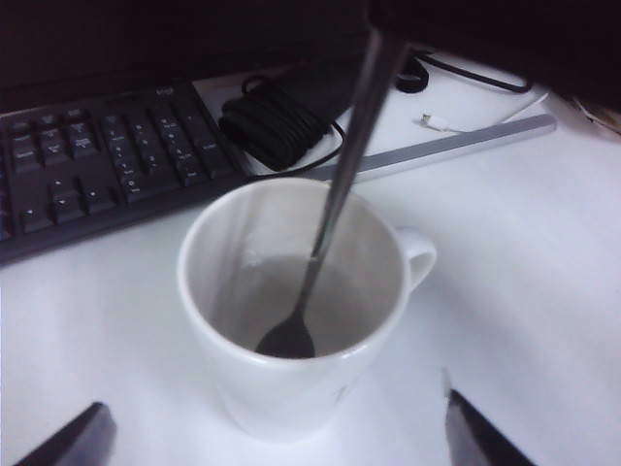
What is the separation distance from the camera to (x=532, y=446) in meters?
0.248

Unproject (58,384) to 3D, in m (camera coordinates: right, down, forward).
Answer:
(-0.144, 0.084, 0.246)

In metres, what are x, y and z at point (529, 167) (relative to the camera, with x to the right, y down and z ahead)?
(0.188, -0.060, 0.396)

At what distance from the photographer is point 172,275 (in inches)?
11.63

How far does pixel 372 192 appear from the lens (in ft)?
1.182

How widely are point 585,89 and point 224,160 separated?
0.264 meters

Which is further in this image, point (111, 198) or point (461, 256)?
point (461, 256)

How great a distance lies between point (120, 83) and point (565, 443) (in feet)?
1.113

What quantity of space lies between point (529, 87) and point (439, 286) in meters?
0.281

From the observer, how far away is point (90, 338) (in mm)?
264

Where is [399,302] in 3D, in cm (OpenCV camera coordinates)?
(2.8, 2.4, 15.5)

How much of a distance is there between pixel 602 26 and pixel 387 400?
21.5 centimetres

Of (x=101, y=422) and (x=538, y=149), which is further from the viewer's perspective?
(x=538, y=149)

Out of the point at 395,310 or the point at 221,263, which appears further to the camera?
the point at 221,263

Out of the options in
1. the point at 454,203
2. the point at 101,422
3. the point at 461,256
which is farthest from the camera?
the point at 454,203

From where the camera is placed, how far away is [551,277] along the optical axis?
0.322 metres

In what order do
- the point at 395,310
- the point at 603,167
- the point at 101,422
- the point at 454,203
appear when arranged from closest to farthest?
the point at 101,422 → the point at 395,310 → the point at 454,203 → the point at 603,167

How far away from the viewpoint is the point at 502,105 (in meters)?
0.451

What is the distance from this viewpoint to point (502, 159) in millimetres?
400

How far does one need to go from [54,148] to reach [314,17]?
0.683 ft

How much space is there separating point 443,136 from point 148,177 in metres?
0.261

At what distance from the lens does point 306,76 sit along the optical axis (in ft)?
1.273

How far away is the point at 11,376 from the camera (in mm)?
246
